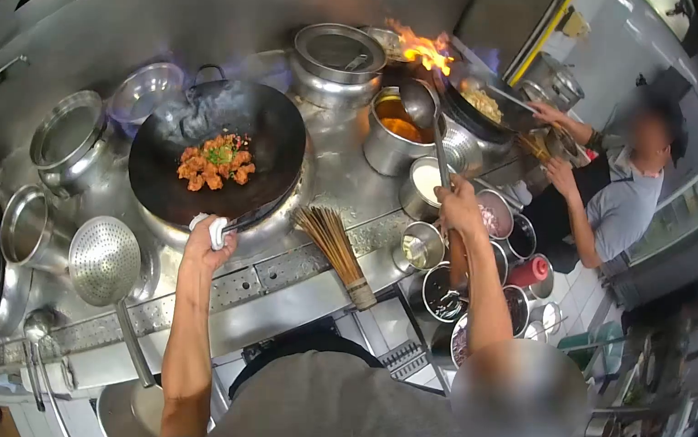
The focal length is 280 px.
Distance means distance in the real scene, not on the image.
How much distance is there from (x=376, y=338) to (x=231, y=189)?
104.3cm

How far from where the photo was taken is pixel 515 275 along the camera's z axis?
0.79 m

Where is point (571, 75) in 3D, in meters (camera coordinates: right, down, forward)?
(1.271, -0.769, 1.047)

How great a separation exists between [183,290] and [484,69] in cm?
145.7

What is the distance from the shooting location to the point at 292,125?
0.64 meters

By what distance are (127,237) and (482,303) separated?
0.79m

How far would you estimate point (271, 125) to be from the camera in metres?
0.64

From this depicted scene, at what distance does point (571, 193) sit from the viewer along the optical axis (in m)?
0.68

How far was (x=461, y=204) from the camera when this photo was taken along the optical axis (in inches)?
17.53

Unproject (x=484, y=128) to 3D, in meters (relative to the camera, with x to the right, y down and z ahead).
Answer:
(0.530, -0.339, 0.957)

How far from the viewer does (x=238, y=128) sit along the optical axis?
2.303 ft

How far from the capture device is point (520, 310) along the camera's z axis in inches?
27.57

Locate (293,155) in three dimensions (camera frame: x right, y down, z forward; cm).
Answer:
(-12.5, -14.1, 61.6)

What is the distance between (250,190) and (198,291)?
0.30 meters

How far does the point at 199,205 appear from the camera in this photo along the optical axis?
2.309 feet

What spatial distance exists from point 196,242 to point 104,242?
0.39 m

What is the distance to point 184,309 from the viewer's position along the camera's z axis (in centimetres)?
38.0

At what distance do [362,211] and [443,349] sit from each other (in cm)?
46.4
